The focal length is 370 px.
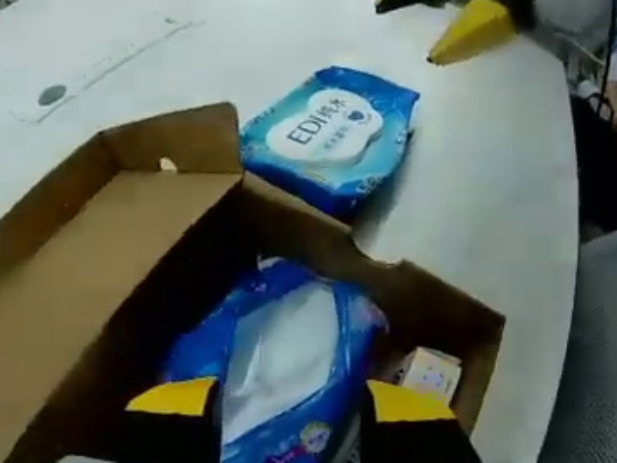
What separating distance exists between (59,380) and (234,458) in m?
0.088

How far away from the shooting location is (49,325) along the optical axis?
0.481 feet

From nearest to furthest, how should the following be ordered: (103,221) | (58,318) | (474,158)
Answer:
(58,318)
(103,221)
(474,158)

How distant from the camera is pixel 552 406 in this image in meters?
0.214

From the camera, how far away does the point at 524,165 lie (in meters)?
0.357

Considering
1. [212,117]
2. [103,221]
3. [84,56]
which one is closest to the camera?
[212,117]

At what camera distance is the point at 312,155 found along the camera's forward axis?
266mm

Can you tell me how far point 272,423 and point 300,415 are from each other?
0.014 metres

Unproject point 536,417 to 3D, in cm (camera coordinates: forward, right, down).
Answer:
(20.9, 17.2, 14.0)

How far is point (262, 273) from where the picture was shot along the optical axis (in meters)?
0.202

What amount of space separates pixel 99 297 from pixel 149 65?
34.5 centimetres

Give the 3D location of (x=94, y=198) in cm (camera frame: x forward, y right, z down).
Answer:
(25.1, -16.8, -2.5)

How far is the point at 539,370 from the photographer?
23.0cm

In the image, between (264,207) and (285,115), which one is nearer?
(264,207)

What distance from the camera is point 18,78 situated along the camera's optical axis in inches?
14.13

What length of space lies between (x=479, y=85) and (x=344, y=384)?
1.467 feet

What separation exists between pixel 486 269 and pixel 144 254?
0.829 feet

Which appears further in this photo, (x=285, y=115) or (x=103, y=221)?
(x=285, y=115)

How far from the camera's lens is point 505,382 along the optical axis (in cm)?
22.4

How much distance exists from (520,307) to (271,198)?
0.730ft

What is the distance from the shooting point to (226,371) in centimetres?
16.8

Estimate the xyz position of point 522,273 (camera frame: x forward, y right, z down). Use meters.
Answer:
(0.277, 0.186, 0.038)

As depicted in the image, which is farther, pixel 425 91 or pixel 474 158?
pixel 425 91
